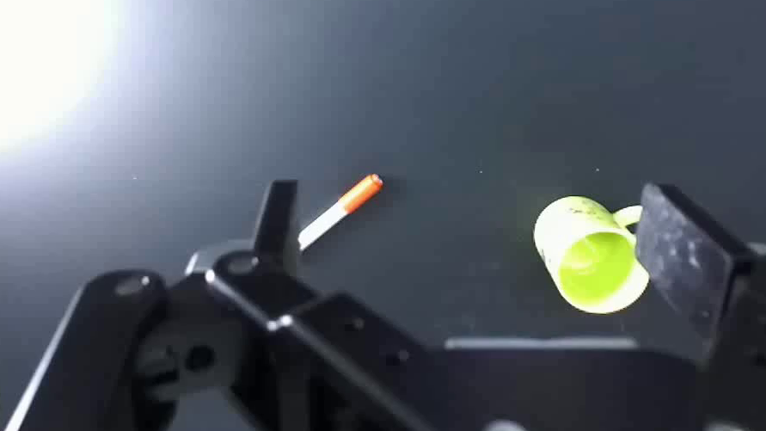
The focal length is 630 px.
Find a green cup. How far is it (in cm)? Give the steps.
Pixel: (593, 258)
Endpoints: (582, 196), (599, 314)
Span in the image = sqrt((599 - 582)^2 + (314 - 196)^2) = 119 px
True span: about 11.7 cm
Distance from the camera = focal length * true span / span in the image = 630 * 11.7 / 119 = 61.9 cm
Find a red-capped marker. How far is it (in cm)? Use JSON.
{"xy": [338, 216], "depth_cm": 66.5}
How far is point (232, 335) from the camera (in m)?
0.11
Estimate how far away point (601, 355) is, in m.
0.10
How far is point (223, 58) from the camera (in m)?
0.66
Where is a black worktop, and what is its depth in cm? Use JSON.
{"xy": [404, 71], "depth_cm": 64.9}
